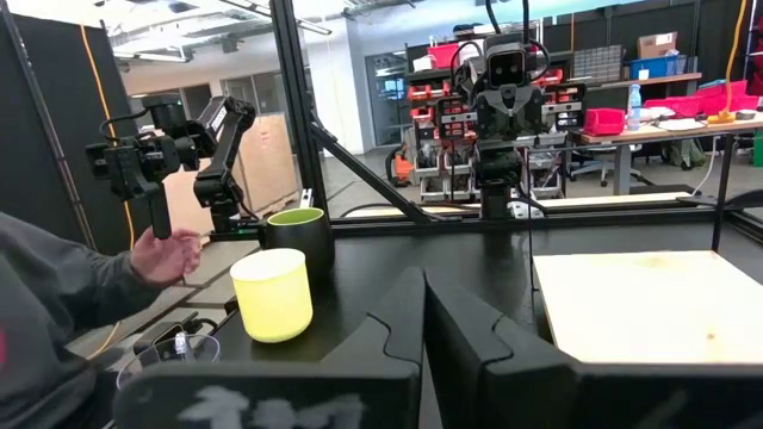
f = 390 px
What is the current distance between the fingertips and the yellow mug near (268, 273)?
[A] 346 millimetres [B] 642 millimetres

A

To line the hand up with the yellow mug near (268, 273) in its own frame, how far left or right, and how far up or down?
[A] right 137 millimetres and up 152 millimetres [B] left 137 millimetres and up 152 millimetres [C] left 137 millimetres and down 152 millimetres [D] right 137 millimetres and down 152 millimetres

C

